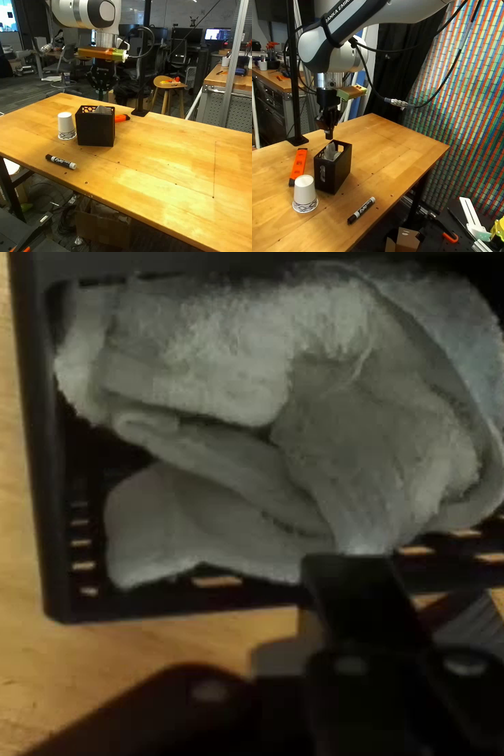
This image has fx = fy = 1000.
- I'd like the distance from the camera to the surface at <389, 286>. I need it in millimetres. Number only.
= 207
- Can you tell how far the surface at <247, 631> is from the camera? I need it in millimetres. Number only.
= 349
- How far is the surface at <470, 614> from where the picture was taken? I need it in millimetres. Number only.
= 349
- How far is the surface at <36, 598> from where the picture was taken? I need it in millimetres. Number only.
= 334
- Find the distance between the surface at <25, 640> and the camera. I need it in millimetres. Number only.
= 337
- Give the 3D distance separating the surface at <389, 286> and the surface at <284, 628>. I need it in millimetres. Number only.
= 169
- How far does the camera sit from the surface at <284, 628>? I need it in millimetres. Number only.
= 351
